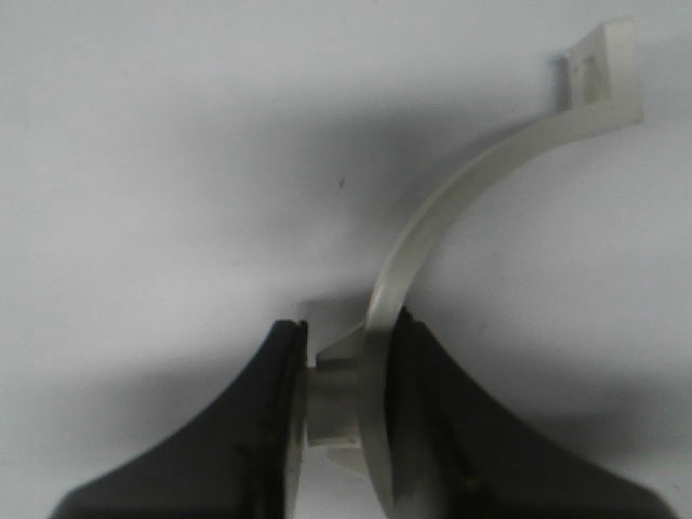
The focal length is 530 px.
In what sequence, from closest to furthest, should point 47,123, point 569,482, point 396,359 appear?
point 569,482
point 396,359
point 47,123

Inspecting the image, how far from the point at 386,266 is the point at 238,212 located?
0.143 ft

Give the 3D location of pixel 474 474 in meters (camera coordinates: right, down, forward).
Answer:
(0.015, 0.028, 0.063)

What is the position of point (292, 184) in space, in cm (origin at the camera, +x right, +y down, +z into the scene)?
(-1.4, -1.3, 13.8)

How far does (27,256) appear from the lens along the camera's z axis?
13.6 cm

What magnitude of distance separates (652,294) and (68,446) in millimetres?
159

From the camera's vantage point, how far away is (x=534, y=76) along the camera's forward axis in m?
0.138

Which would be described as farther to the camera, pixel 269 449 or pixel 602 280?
pixel 602 280

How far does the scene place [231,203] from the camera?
0.137 m

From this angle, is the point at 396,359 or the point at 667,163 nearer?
the point at 396,359

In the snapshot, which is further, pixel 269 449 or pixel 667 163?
pixel 667 163

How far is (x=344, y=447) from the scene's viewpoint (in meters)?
0.122

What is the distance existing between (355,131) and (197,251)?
0.051 meters

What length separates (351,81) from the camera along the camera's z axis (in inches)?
5.40

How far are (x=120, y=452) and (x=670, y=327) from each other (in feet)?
0.493

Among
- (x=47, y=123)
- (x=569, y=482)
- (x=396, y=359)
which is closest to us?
(x=569, y=482)

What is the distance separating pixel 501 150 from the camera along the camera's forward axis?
0.385 ft

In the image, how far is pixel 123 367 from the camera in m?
0.138

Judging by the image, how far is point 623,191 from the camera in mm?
142

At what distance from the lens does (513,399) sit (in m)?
0.144

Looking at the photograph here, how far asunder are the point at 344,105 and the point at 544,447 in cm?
9.4

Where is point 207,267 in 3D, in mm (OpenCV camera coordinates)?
(-36, 8, 138)

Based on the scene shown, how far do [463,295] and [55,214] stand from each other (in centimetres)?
10.7
